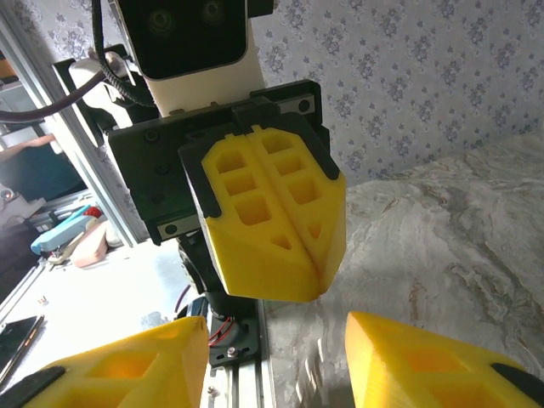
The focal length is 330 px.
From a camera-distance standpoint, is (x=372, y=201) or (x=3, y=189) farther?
(x=3, y=189)

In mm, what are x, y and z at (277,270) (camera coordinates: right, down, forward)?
(1, 20, 100)

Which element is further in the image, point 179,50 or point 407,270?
point 407,270

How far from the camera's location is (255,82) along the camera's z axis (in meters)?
0.159

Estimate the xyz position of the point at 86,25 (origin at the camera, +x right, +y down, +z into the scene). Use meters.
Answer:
(-0.335, -0.322, 0.590)

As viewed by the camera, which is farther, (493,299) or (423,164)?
(423,164)

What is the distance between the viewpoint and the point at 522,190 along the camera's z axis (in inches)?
21.71

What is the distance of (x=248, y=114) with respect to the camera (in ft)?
0.445

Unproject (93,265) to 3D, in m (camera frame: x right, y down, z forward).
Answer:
(-0.410, 0.140, 0.754)

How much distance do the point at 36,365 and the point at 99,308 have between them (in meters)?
0.120

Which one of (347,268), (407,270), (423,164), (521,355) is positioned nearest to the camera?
(521,355)

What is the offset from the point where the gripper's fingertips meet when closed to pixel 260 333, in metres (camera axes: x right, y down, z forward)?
(-0.018, 0.142, 0.363)

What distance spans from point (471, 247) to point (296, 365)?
11.85 inches

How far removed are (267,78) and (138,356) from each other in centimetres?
65.1

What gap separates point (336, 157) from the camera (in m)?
0.753

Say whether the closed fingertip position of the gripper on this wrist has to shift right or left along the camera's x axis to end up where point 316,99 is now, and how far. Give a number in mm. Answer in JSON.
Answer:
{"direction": "right", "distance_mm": 21}

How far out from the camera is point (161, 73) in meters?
0.123

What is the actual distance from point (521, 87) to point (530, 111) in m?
0.067

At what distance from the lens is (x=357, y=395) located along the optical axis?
8.5 centimetres

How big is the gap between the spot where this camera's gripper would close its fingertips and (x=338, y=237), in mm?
34

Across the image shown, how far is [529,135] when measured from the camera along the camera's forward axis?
69.4cm

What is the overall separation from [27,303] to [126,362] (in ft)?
2.662

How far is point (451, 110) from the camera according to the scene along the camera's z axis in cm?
72.9

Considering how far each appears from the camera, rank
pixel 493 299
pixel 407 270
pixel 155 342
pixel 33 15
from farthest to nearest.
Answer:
pixel 33 15 → pixel 407 270 → pixel 493 299 → pixel 155 342

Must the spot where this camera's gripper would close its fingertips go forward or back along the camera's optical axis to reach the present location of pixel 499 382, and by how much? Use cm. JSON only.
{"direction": "back", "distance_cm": 3.6}

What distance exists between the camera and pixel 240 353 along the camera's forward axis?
0.431 m

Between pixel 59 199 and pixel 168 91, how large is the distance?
1284 millimetres
